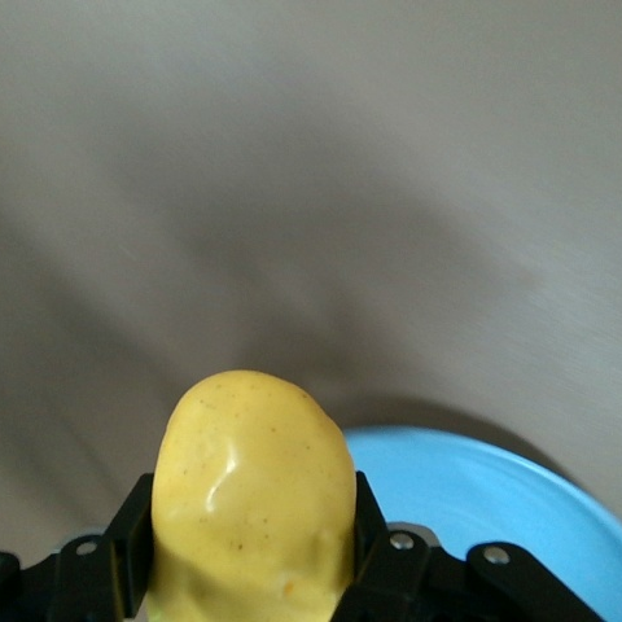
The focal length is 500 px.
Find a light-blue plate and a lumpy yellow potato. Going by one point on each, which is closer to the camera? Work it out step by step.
Light-blue plate: pixel (460, 486), depth ~ 20.2 cm
Lumpy yellow potato: pixel (253, 498), depth ~ 11.4 cm
Comparison: 11.4 < 20.2
Closer: lumpy yellow potato
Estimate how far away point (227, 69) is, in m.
0.214
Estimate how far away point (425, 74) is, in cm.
19.3
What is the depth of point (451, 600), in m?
0.102
